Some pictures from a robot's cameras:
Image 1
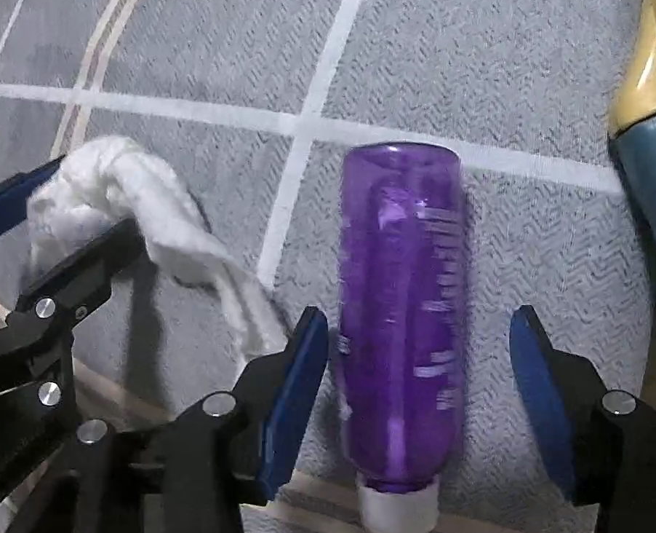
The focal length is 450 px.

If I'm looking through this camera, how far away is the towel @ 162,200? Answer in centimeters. 13.4
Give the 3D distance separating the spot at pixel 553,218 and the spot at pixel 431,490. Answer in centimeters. 8.5
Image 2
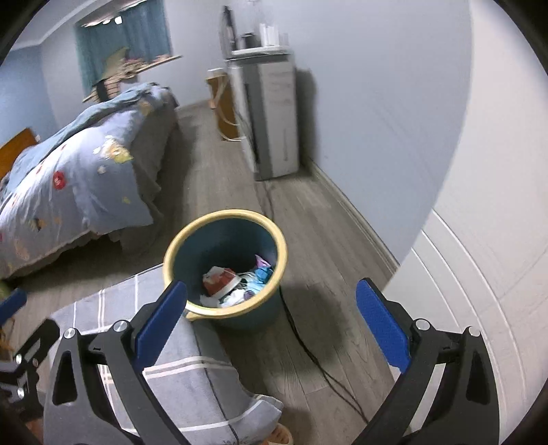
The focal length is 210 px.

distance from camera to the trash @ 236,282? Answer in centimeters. 53.3
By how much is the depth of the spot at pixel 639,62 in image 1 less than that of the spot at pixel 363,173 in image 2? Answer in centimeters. 51.8
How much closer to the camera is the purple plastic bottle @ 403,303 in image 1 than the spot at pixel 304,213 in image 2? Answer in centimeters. 73.8
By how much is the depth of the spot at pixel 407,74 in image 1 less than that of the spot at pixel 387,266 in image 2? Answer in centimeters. 45.3
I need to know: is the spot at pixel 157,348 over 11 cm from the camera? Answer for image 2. No.
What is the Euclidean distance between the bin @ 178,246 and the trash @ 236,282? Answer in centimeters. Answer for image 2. 18.2
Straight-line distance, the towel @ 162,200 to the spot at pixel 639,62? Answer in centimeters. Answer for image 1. 14.6
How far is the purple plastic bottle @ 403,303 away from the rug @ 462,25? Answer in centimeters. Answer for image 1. 9.2
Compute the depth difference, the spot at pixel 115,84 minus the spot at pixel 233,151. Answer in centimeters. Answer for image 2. 51.4
